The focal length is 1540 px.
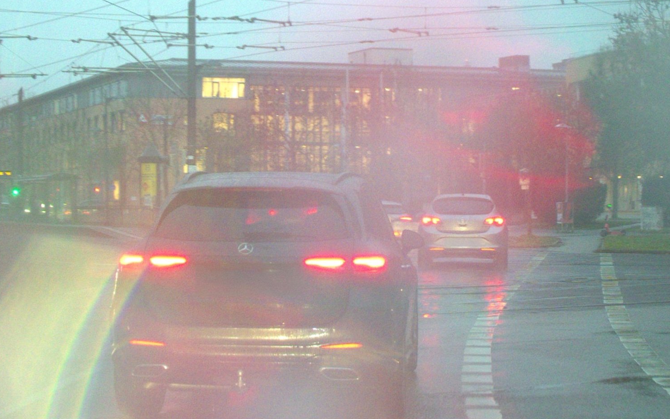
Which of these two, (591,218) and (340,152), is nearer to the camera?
(340,152)

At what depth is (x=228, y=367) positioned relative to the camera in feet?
29.0

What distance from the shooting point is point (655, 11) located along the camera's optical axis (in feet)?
147

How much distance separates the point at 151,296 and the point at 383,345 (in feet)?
4.46

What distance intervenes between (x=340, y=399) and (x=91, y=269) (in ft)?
5.31

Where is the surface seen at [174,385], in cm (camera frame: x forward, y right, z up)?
(874, -91, -99)

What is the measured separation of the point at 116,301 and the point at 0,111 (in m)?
37.3

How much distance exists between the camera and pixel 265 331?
881cm

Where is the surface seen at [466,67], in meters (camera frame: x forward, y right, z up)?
(8.75, 0.75, 0.80)

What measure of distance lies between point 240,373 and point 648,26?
37864mm

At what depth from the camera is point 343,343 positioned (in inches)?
339

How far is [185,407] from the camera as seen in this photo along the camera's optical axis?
8.76 metres

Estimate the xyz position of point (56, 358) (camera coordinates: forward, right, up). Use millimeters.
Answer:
(8836, -1604, -851)

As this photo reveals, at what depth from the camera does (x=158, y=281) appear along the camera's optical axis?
887 centimetres

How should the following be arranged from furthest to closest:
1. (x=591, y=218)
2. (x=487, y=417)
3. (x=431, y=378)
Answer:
(x=591, y=218) → (x=487, y=417) → (x=431, y=378)

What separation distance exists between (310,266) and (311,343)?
1.44 ft

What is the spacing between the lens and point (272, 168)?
8.83 m

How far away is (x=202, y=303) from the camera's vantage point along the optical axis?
28.8 feet

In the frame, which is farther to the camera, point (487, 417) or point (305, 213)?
point (487, 417)

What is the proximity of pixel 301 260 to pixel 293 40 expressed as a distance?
1262 mm

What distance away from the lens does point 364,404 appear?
8.71m

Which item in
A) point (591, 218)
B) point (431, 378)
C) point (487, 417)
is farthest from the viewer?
point (591, 218)

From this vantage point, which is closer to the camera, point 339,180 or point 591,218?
point 339,180
